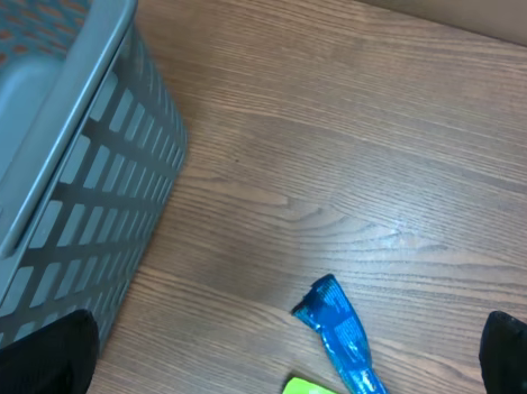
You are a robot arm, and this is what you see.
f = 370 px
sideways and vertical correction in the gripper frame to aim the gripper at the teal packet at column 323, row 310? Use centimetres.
Right 4.1 cm and down 19.6 cm
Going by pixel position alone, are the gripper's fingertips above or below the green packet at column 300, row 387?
Above
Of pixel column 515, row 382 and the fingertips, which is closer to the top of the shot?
The fingertips
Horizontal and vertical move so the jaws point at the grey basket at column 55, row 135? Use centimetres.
Left 9.4 cm and up 3.1 cm
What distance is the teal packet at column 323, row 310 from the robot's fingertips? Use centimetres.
Approx. 29.9 cm
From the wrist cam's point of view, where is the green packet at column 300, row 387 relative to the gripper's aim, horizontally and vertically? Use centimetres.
Right 1.8 cm and down 27.6 cm
